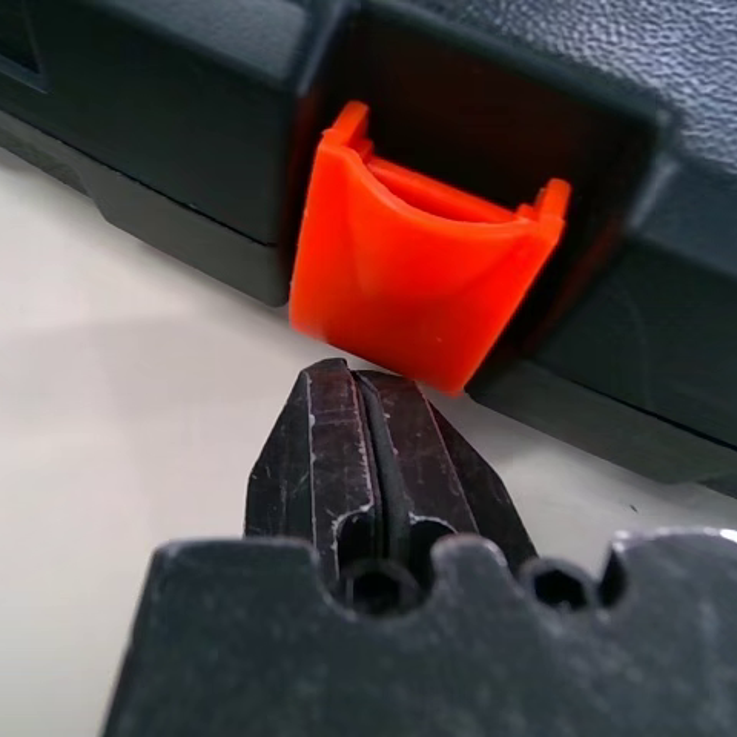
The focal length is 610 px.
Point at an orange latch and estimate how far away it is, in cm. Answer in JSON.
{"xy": [416, 269], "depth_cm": 6.8}
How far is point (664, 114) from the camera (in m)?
0.059
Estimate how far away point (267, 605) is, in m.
0.050
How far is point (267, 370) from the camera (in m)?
0.116
